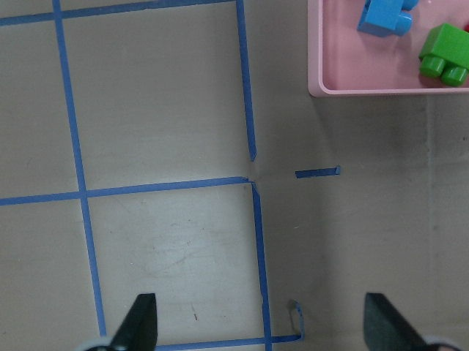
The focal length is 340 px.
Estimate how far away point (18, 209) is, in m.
0.479
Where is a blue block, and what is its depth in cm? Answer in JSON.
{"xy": [383, 18], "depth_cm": 40.7}
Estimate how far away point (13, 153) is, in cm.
47.0
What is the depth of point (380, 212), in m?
0.472
